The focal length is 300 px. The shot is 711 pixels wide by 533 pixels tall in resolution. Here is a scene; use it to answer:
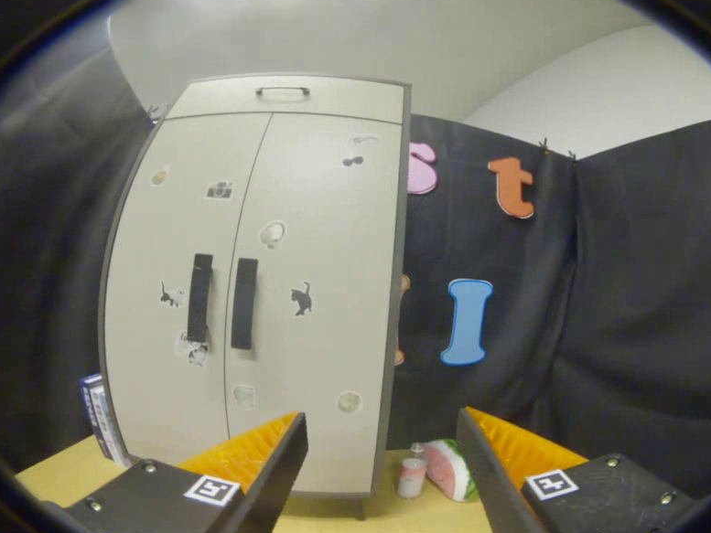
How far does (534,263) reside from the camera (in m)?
0.923

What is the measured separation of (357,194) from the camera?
527mm

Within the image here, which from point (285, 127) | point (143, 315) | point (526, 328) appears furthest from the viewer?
point (526, 328)

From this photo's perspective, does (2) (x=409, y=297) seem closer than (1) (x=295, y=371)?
No

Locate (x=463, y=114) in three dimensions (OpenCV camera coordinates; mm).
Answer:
(1064, -1827, 2514)

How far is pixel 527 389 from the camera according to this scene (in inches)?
34.73

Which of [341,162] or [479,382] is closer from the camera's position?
[341,162]

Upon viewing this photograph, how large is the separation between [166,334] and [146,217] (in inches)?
10.10

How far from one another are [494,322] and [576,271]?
0.418 m

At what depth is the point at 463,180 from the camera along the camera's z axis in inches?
37.41

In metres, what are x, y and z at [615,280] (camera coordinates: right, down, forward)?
(0.880, 0.025, 0.705)

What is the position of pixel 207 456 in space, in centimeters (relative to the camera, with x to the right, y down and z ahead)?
(-7.0, 9.3, 9.2)

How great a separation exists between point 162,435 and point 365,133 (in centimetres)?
83.9

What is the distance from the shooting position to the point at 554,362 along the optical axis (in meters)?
0.870

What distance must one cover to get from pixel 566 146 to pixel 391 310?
1.510 meters

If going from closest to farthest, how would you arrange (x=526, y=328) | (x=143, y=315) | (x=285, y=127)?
(x=143, y=315) → (x=285, y=127) → (x=526, y=328)

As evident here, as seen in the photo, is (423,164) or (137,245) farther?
(423,164)

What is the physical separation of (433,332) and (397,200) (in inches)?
21.91

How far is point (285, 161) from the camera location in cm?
51.4

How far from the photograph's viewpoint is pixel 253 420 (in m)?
0.457

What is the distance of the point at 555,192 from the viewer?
95.1 cm

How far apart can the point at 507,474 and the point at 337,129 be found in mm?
635

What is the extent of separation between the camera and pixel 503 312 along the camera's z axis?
91.3cm
